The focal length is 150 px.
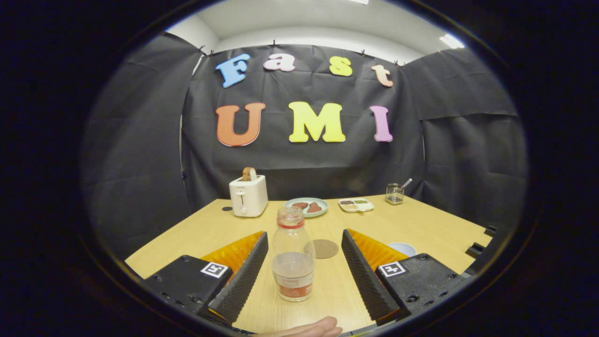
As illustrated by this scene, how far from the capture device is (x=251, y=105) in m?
0.818

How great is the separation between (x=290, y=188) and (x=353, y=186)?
384 mm

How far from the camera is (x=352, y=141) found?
89.6cm

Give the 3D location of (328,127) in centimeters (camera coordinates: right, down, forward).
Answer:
(14.6, -32.5, 88.0)

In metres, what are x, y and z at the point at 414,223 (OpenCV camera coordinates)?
(0.401, 0.202, 0.422)

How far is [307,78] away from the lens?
0.848 metres

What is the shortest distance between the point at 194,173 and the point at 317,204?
2.589 ft

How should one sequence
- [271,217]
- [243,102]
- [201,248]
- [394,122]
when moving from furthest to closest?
1. [394,122]
2. [243,102]
3. [271,217]
4. [201,248]

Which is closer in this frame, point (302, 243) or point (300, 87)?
point (302, 243)

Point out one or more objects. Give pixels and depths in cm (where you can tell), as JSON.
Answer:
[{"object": "white toaster", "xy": [248, 195], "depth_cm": 56.7}, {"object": "glass jar", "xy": [395, 193]}, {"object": "clear bottle", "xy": [293, 255]}, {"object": "pale cup", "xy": [402, 248], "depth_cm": 21.1}, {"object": "plate", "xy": [306, 207], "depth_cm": 68.8}, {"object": "small tray", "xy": [356, 204], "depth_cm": 67.1}]

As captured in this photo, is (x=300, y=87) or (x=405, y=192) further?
(x=405, y=192)

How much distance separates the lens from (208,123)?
2.577ft

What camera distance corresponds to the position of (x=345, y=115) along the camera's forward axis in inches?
35.07

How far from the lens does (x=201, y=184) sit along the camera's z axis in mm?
823

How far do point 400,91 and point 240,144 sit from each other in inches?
52.33

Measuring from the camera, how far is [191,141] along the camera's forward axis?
0.771m

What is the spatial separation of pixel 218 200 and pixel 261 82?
91.0 cm

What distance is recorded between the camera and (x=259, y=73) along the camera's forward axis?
0.803 meters
